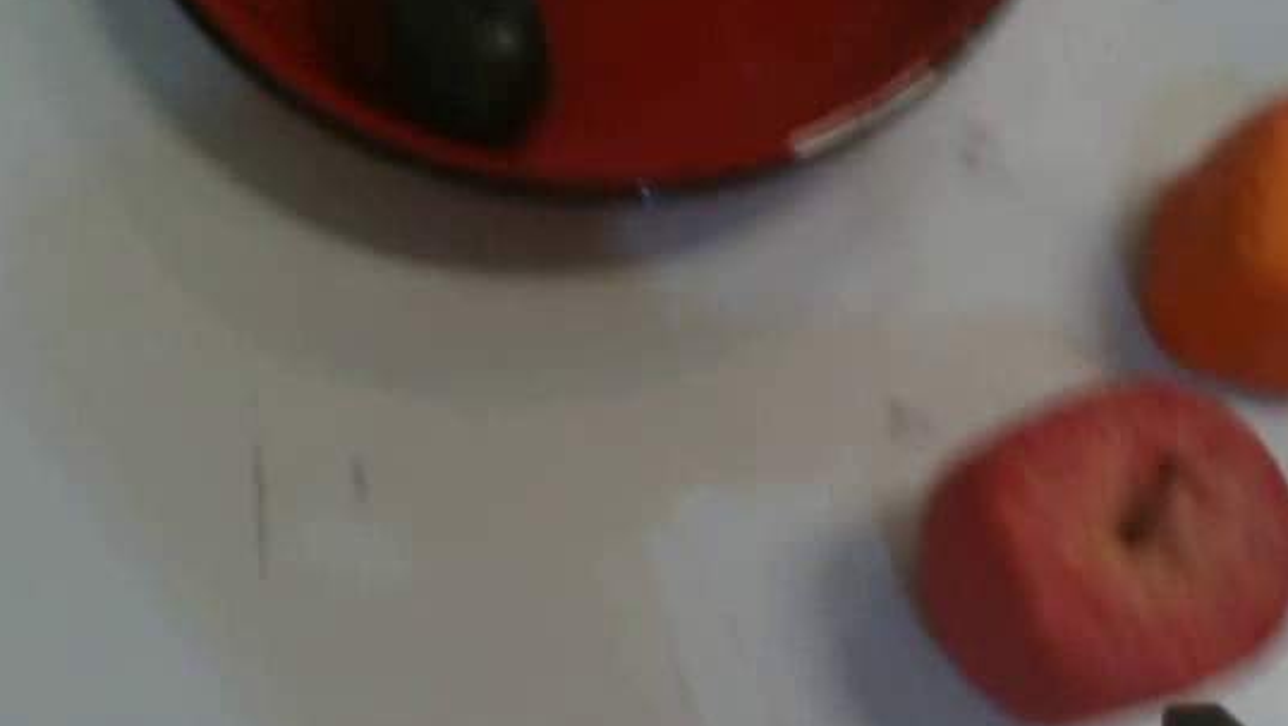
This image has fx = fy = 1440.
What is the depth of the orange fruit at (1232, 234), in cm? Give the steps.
Real size ≈ 5.8 cm
Edges: (1232, 130), (1232, 384)
Size in pixels = 384 − 130 = 254 px
Depth = focal length × real size ÷ size in pixels = 1440 × 5.8 ÷ 254 = 32.9 cm
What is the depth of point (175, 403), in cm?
34.5
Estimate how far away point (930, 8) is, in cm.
35.9
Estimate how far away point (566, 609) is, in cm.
33.5
